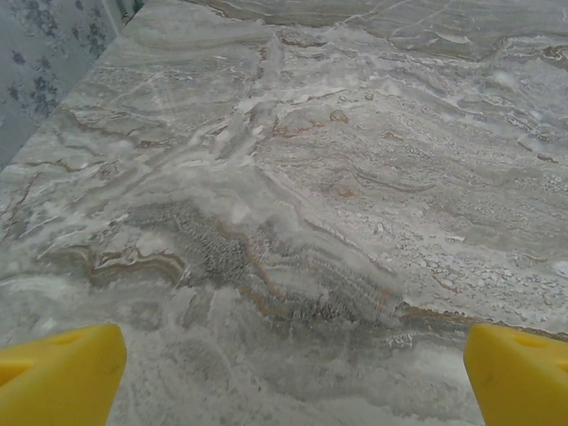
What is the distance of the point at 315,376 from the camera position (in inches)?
6.05

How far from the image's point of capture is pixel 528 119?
0.246 m

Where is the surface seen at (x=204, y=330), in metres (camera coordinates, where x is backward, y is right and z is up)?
(-0.169, -0.041, -0.057)

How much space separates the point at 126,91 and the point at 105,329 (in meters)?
0.266

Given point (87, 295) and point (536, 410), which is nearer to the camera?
point (536, 410)

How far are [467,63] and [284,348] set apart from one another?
27.7cm

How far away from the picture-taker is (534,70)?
0.281 meters

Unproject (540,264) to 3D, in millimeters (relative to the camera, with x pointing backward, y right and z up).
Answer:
(-179, 131, -27)

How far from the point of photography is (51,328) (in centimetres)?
17.4

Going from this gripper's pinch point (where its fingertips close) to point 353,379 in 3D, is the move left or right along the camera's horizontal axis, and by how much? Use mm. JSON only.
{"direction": "right", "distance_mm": 27}

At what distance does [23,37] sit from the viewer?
0.328 metres

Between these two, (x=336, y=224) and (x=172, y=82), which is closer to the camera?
(x=336, y=224)

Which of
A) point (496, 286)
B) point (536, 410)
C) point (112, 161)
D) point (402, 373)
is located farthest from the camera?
point (112, 161)

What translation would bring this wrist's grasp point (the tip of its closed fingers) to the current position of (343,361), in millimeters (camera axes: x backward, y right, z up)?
(-64, 23, -32)

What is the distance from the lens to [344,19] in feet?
1.162

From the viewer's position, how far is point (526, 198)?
0.671ft

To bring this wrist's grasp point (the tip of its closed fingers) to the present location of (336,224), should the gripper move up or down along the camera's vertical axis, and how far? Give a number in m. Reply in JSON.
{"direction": "up", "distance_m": 0.028}

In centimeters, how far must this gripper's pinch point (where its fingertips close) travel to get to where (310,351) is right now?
7.4

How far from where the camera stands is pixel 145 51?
338 millimetres

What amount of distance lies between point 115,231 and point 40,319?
2.33 inches

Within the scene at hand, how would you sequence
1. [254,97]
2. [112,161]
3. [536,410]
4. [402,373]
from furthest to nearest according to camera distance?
[254,97] → [112,161] → [402,373] → [536,410]

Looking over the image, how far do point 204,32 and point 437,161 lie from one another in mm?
271

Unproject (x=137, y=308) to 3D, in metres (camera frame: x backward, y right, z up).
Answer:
(-0.178, -0.078, -0.049)

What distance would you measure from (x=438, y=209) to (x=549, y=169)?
8.1cm

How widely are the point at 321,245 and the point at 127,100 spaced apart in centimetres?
21.3

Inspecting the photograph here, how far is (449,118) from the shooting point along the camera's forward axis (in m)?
0.251
